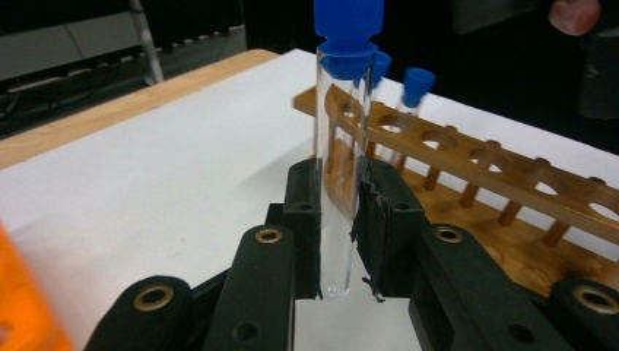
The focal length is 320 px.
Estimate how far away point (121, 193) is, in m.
0.28
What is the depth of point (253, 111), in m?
0.38
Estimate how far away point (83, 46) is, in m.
1.41
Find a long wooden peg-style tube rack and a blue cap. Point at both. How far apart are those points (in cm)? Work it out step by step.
Long wooden peg-style tube rack: pixel (537, 258), depth ≈ 22.0 cm
Blue cap: pixel (419, 78), depth ≈ 18.6 cm
Offset across the image ≈ 14.9 cm
Depth offset = 22.0 - 18.6 = 3.4 cm
Distance = √(offset across the image² + depth offset²) = √(14.9² + 3.4²) = 15.3 cm
